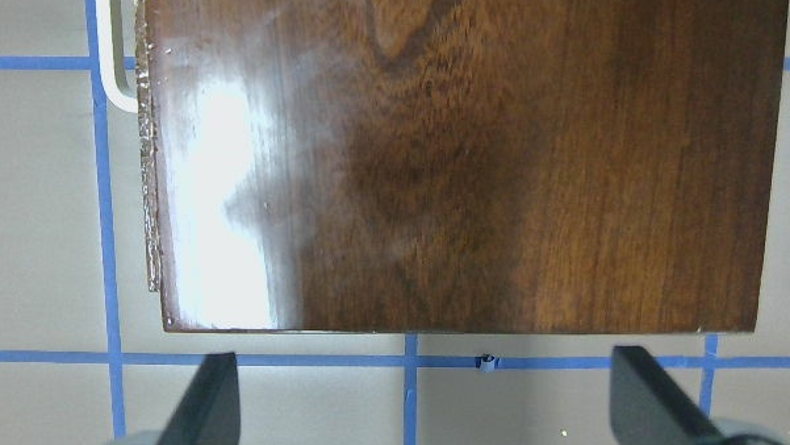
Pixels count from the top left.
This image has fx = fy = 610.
Prompt: Need the left-right offset of the handle wrt the fingertips.
Response: Left by 140 mm

Prompt: In the gripper's own coordinates, how far up or down is the handle from its approach axis?
Response: Up by 67 mm

Prompt: Forward gap along the gripper's pointing direction between gripper tips and the handle?
Response: 151 mm

